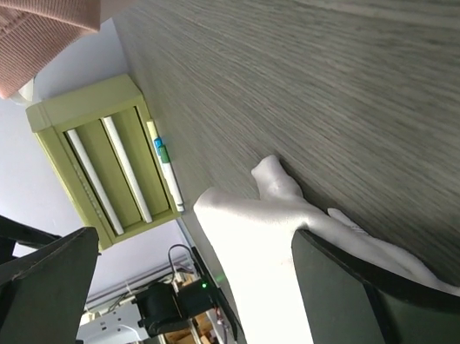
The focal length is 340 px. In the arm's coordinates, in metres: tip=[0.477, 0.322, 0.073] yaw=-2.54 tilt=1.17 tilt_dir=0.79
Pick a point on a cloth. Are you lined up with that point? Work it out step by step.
Cloth: pixel (9, 28)
Going straight down, the gripper lands at: (276, 197)
Error right in the picture ≈ -0.069 m
Error up in the picture ≈ 0.064 m
Picture right, in the arm's axes = (cos(yaw), sin(yaw)) = (cos(-2.54), sin(-2.54)) = (-0.824, -0.566)
Picture up, in the arm's axes = (-sin(yaw), cos(yaw)) = (0.566, -0.824)
Move = error right · picture right + error up · picture up = -0.069 · (-0.824, -0.566) + 0.064 · (0.566, -0.824) = (0.093, -0.014) m
Goal = tip + move = (0.477, 0.322) + (0.093, -0.014) = (0.570, 0.308) m
Distance to move = √(0.093² + (-0.014)²) = 0.094 m
Lined up (within 0.02 m)? 0.094 ≥ 0.02, so no
